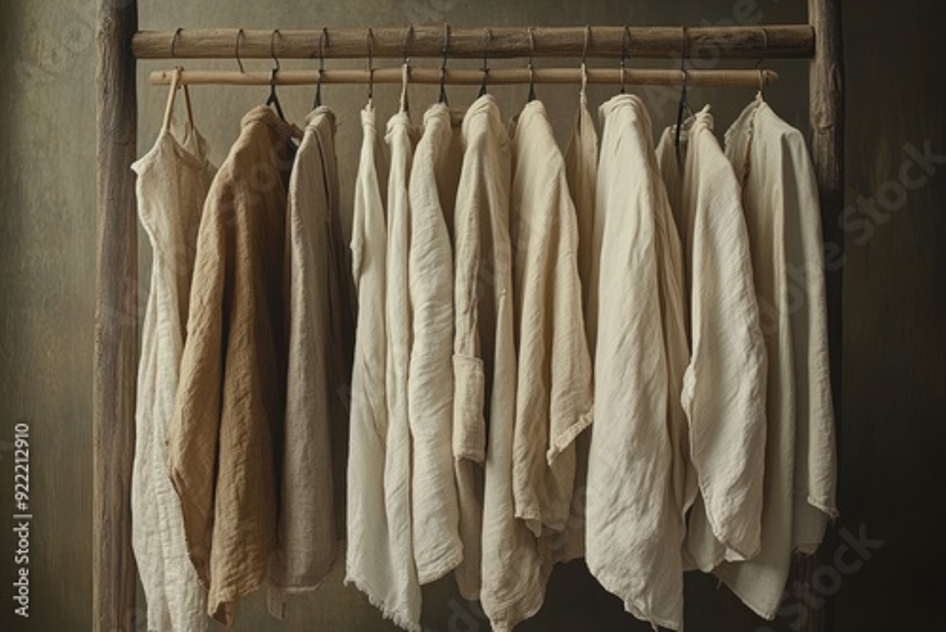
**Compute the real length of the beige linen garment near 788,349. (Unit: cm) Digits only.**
83

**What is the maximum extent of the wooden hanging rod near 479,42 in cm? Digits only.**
114

